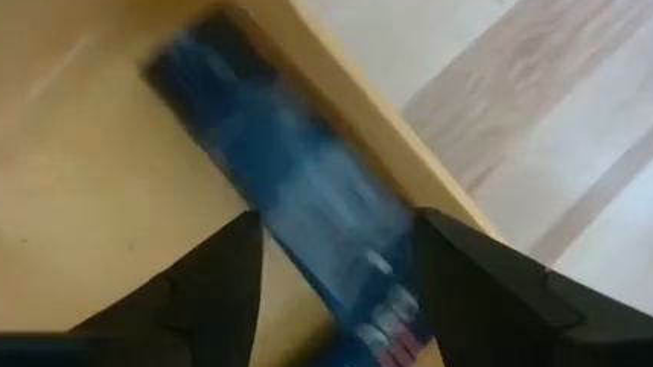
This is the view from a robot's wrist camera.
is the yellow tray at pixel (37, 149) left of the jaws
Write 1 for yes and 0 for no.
1
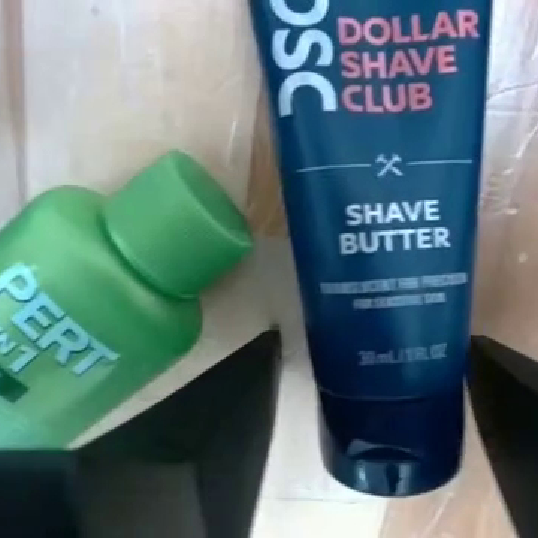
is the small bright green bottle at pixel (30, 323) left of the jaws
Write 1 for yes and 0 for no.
1
